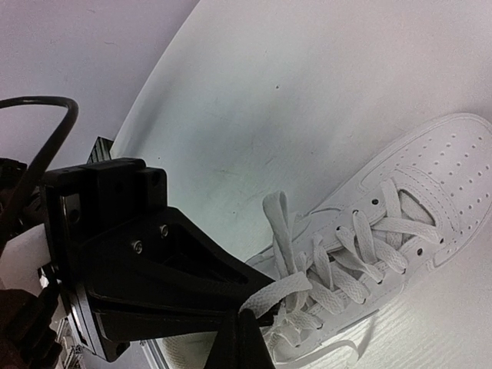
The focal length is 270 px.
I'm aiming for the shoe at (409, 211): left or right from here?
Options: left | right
right

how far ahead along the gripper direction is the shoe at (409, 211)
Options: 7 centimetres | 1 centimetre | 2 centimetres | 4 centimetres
4 centimetres

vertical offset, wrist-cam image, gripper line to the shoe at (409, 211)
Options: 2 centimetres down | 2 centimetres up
2 centimetres up

